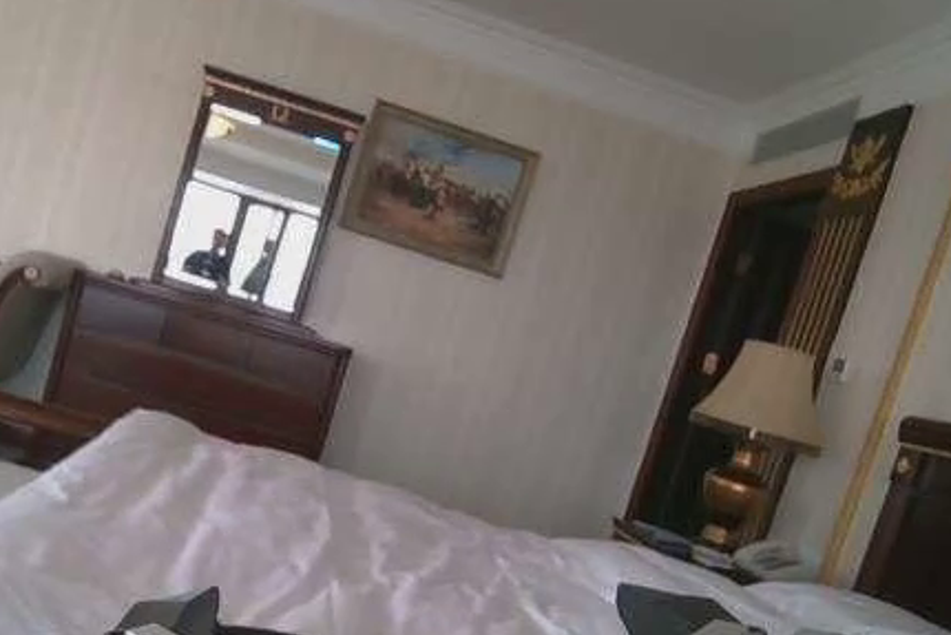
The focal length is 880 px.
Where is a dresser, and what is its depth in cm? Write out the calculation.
Position in the image: (253, 379)
Edges: (60, 337), (334, 401)
Size in the image = √((334 − 60)² + (401 − 337)²) = 281 px
Physical size ≈ 112.8 cm
Depth = focal length × physical size / size in the image = 880 × 112.8 / 281 = 353.3 cm
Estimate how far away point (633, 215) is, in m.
4.149
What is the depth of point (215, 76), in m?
3.796
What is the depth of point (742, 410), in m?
2.861
